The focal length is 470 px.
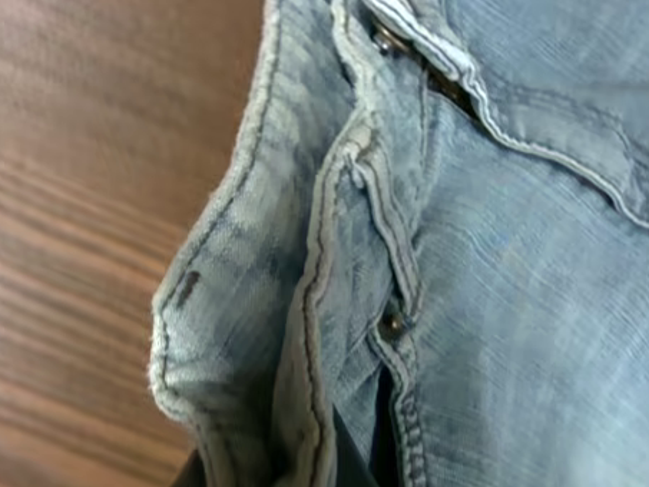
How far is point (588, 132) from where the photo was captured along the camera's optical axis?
21.8cm

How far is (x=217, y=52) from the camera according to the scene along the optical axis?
168mm

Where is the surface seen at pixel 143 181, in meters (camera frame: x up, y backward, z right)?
(0.024, -0.171, -0.068)

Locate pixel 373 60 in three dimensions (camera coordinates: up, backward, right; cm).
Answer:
(6.8, -17.7, 1.8)

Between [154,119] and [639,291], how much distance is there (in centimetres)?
24.4

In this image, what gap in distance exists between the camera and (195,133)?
0.172 m

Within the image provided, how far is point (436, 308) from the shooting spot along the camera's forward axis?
0.209 metres

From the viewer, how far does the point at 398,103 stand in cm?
18.5

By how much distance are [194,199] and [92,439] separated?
11.3 centimetres

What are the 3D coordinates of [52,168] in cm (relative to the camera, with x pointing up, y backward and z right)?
(2.7, -16.0, -9.9)

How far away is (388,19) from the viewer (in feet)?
0.576

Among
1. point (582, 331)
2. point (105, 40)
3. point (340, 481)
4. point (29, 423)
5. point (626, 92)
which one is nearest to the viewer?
point (340, 481)

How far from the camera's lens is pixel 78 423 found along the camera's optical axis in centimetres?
18.5

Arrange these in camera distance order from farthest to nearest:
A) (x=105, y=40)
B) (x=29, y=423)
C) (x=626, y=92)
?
(x=626, y=92) > (x=29, y=423) > (x=105, y=40)

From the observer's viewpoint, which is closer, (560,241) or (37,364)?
(37,364)

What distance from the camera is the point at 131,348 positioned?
0.185m

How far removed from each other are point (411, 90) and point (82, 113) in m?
0.125

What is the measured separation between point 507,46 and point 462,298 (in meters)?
0.108

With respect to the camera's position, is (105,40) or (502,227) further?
(502,227)

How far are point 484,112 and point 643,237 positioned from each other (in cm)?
10.9

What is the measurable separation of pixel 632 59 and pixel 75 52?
0.754 feet

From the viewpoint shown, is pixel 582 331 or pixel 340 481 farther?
pixel 582 331

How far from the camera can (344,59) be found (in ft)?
0.563
